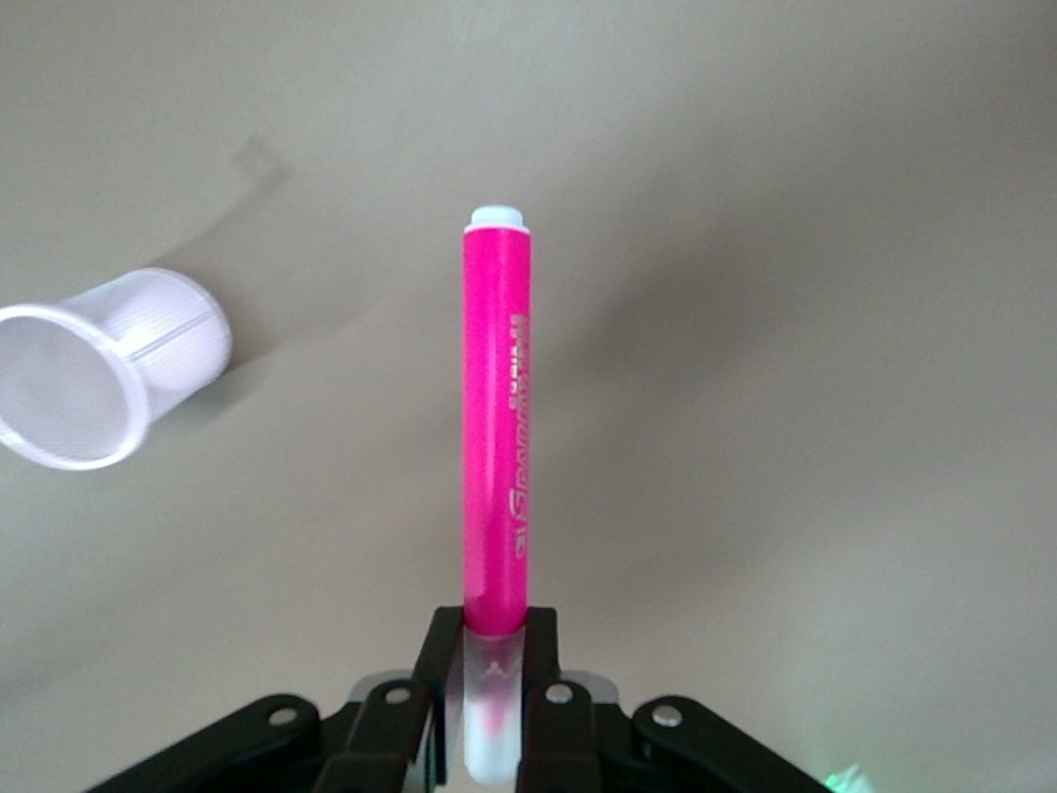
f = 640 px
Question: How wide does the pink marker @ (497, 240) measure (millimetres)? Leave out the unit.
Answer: 14

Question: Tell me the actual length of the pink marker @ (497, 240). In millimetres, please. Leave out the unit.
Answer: 96

